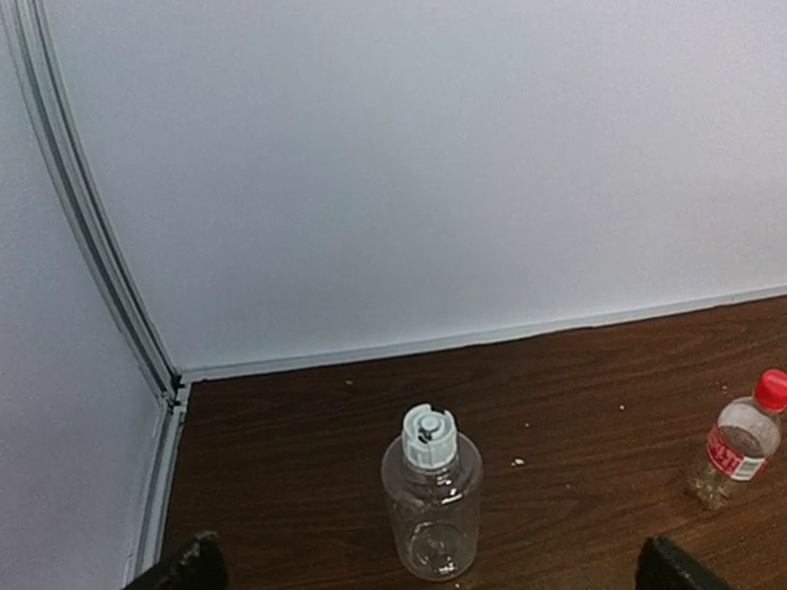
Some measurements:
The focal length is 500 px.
1. Distance, please: fingertips to the short bottle at pixel (433, 461).
(a) 100 millimetres
(b) 197 millimetres
b
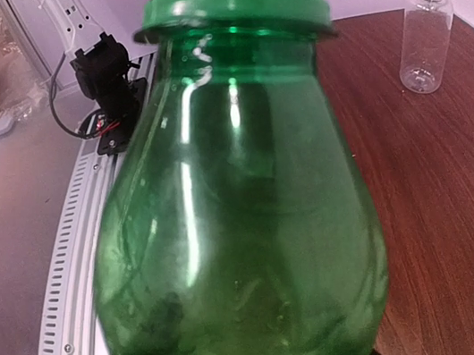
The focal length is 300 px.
2. Distance, please: fingertips to the short bottle at pixel (428, 12).
(a) 248 millimetres
(b) 158 millimetres
(c) 607 millimetres
(d) 388 millimetres
d
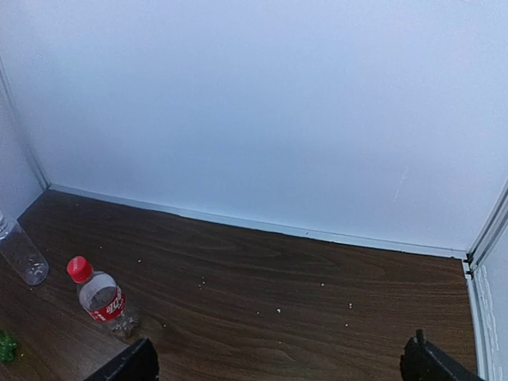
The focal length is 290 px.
3. Distance, please: fingertips to the cap at pixel (80, 269).
(a) 315 millimetres
(b) 825 millimetres
(c) 510 millimetres
(d) 1335 millimetres
a
